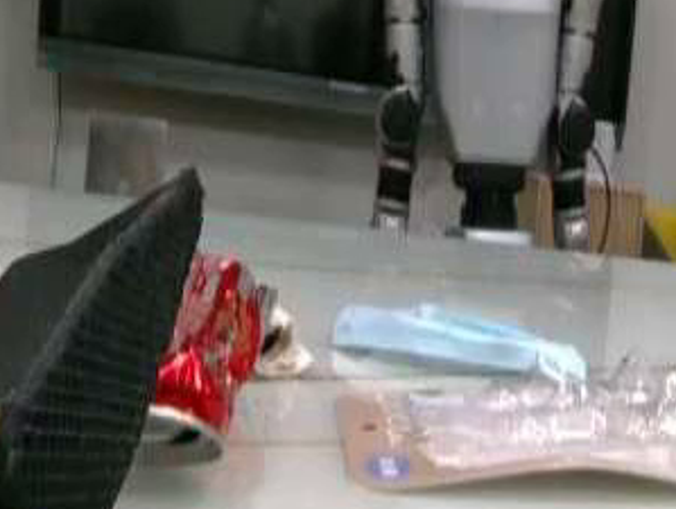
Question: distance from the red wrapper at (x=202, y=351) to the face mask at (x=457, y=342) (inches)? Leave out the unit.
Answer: 8.5

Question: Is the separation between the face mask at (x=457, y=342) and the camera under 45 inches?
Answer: yep

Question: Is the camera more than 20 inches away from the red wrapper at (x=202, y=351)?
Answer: nope

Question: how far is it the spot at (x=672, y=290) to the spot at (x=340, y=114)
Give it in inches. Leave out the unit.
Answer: 73.1

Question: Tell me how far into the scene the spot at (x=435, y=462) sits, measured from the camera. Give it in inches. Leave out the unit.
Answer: 12.9

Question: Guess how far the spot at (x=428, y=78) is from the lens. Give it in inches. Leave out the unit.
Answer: 45.4

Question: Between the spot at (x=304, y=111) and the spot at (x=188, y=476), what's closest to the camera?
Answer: spot at (x=188, y=476)

